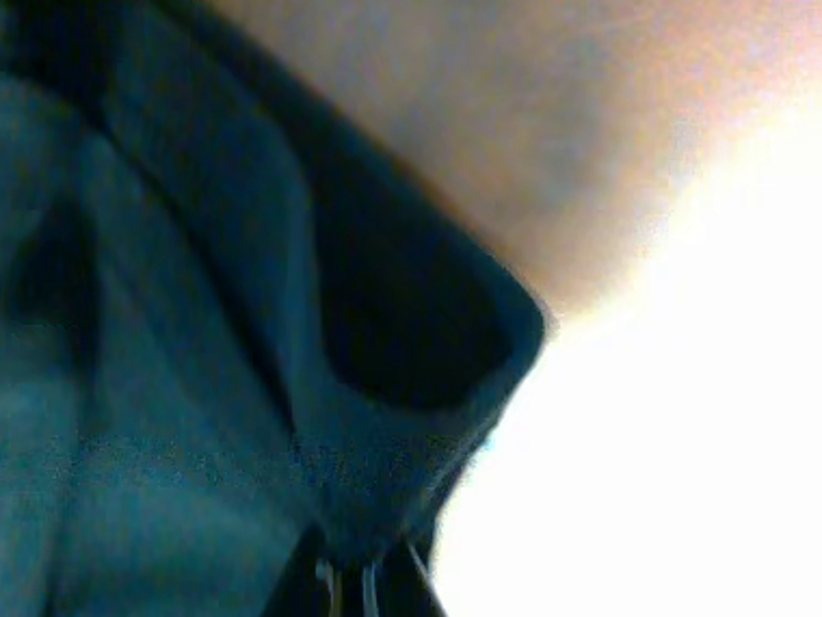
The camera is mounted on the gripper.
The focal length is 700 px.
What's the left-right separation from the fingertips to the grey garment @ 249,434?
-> left 1.8 centimeters
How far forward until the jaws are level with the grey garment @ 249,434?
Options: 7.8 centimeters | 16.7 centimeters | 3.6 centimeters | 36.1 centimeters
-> 3.6 centimeters
